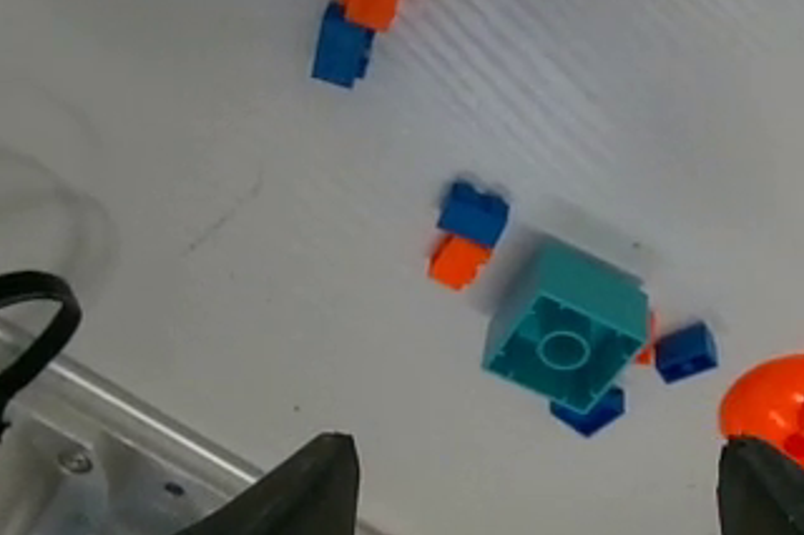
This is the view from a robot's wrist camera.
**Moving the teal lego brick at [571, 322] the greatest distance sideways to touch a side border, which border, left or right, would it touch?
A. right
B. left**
B

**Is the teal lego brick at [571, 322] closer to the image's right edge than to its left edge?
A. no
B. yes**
B

